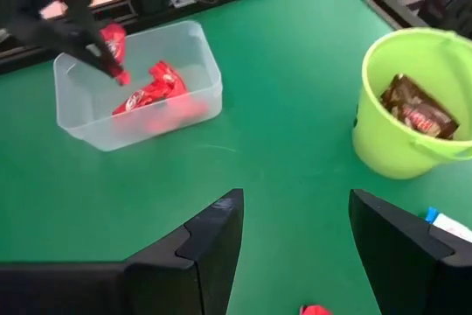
To get the red candy bar at (113, 41) straight ahead of the gripper, up or down in its camera view?
Answer:
Up
The red candy bar at (113, 41): how far in front of the fingers, along the direction the hand points? In millimeters, please.
Answer:
About 226 millimeters
If I wanted my jaws lined up with the red candy bar at (113, 41), how far would I slide sideways? In millimeters, please.
Answer:
Left: 185 millimeters
